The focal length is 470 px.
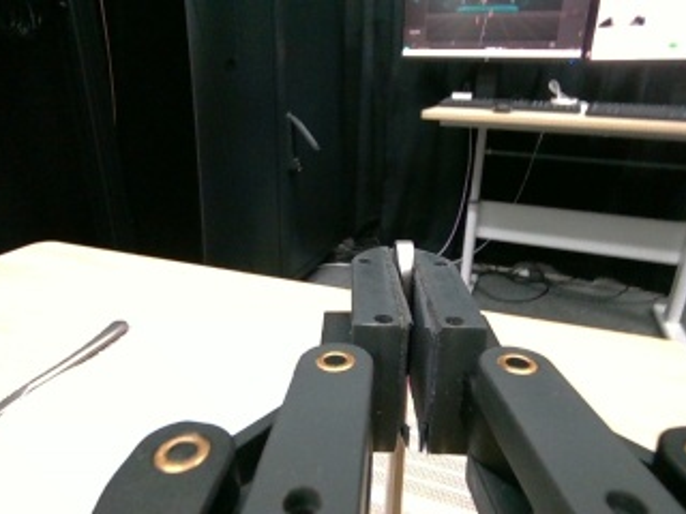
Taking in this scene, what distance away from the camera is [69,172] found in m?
1.454

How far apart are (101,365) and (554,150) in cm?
173.6

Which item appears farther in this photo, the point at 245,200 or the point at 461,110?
the point at 245,200

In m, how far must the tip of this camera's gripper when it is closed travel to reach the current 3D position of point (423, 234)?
2.012

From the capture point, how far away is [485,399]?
67 mm

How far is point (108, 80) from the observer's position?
1400 millimetres

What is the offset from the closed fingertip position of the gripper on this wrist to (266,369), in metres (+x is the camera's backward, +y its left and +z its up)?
(-0.273, 0.075, -0.086)

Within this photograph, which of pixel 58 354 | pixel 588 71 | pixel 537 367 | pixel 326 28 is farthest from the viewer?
pixel 326 28

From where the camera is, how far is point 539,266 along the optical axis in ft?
6.561

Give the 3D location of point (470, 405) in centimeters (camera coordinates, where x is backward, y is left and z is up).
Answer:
(-7.3, -2.0, -2.4)

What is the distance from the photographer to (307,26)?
1596 mm

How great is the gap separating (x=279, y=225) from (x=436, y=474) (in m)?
1.393

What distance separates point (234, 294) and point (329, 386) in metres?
0.463

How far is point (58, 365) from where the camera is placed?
0.393 metres

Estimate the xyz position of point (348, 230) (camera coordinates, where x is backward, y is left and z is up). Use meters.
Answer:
(-2.257, -0.028, 0.129)

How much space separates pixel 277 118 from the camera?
1.498 metres

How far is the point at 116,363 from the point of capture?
0.398 m

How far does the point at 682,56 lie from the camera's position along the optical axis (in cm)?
134.4

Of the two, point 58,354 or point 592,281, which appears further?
point 592,281

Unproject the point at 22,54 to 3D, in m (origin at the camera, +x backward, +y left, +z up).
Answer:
(-1.280, 0.865, 0.548)

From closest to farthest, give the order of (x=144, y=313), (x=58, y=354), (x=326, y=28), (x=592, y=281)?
(x=58, y=354)
(x=144, y=313)
(x=326, y=28)
(x=592, y=281)

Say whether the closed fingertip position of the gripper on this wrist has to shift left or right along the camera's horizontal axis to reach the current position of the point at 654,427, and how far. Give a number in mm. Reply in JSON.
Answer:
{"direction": "right", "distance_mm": 207}

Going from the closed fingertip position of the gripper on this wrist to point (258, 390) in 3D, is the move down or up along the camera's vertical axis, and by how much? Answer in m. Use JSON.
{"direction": "down", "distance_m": 0.096}

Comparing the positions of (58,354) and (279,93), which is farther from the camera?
(279,93)

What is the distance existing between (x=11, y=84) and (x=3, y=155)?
19.1 centimetres

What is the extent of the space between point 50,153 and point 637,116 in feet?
5.484

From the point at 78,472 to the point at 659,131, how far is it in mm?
1346
